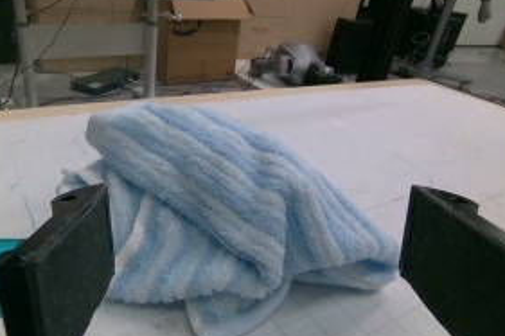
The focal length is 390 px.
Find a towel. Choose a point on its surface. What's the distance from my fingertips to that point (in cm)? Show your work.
Where the fingertips would meet: pixel (252, 214), depth: about 11.4 cm
Towel: pixel (234, 225), depth: about 18.4 cm
Forward = object depth - fingertip depth = 18.4 - 11.4 = 7.0 cm
Right of the fingertips: about -0.3 cm
Down from the fingertips: about 1.0 cm
Total distance = sqrt(forward^2 + right^2 + down^2) = sqrt(7.0^2 + (-0.3)^2 + 1.0^2) = 7.1 cm
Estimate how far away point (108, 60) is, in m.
2.38
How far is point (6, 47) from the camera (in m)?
2.22
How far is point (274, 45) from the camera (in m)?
3.01
